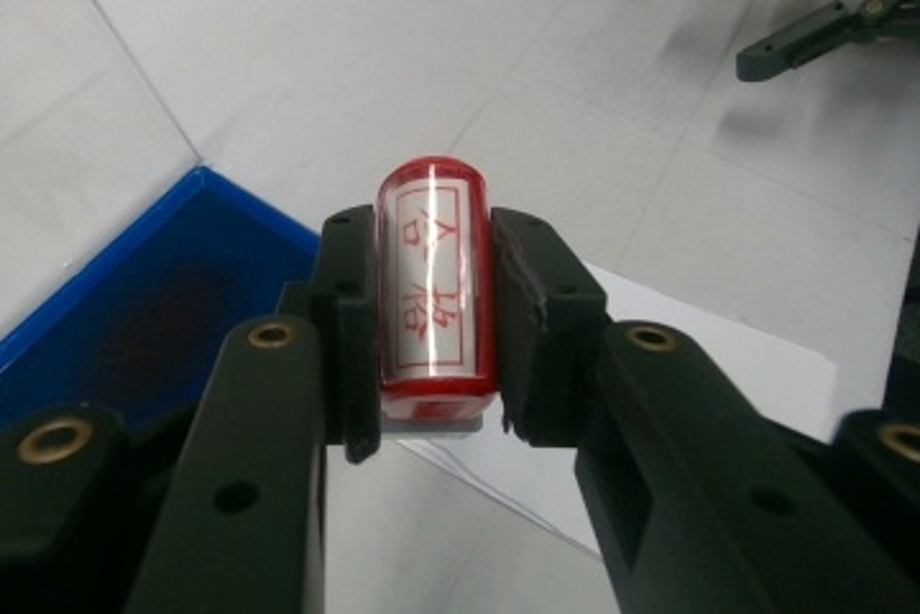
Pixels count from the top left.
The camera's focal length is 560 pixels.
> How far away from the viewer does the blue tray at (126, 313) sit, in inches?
Roughly 8.1 in from the viewpoint.
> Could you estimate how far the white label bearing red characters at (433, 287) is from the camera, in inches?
The depth is 4.0 in.
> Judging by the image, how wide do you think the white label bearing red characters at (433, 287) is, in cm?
1.4 cm wide.
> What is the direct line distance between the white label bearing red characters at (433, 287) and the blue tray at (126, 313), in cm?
Looks like 14.9 cm.
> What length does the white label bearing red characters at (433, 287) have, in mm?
Approximately 37 mm.
